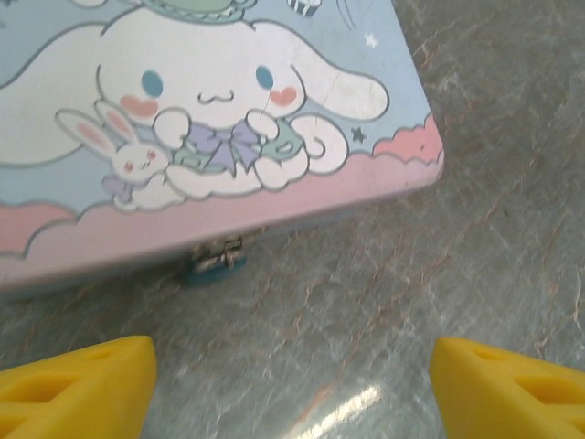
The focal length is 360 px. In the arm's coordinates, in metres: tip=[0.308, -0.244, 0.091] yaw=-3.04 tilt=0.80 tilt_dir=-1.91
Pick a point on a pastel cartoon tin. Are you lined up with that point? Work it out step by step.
Pastel cartoon tin: pixel (219, 120)
Where the gripper would land if lowered vertically: (225, 337)
Error right in the image ≈ -0.021 m
Error up in the image ≈ 0.066 m
Image right, in the arm's axes = (cos(yaw), sin(yaw)) = (cos(-3.04), sin(-3.04)) = (-0.995, -0.101)
Image up, in the arm's axes = (-sin(yaw), cos(yaw)) = (0.101, -0.995)
Move = error right · image right + error up · image up = -0.021 · (-0.995, -0.101) + 0.066 · (0.101, -0.995) = (0.028, -0.064) m
Goal = tip + move = (0.308, -0.244) + (0.028, -0.064) = (0.336, -0.308) m
Distance to move = √(0.028² + (-0.064)²) = 0.070 m
Lined up (within 0.02 m)? 0.070 ≥ 0.02, so no
